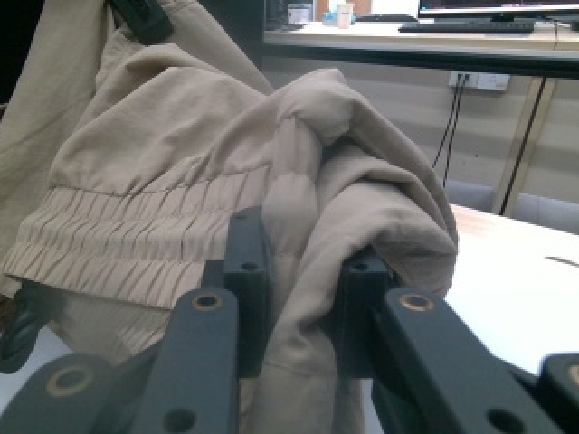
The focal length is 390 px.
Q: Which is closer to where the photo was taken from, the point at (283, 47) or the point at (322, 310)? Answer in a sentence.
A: Checking the point at (283, 47) against the point at (322, 310), the one with less depth is the point at (322, 310).
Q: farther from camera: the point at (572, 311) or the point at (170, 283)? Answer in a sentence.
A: In terms of distance to the camera, between the point at (572, 311) and the point at (170, 283) the larger belongs to the point at (572, 311).
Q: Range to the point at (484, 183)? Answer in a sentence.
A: From the viewpoint of this photo, the point at (484, 183) is 58.0 in away.
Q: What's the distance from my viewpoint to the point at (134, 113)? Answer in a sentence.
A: The point at (134, 113) is at a depth of 7.6 in.
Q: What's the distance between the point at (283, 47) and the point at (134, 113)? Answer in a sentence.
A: The distance from the point at (283, 47) to the point at (134, 113) is 46.4 in.
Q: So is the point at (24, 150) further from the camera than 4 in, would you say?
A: yes
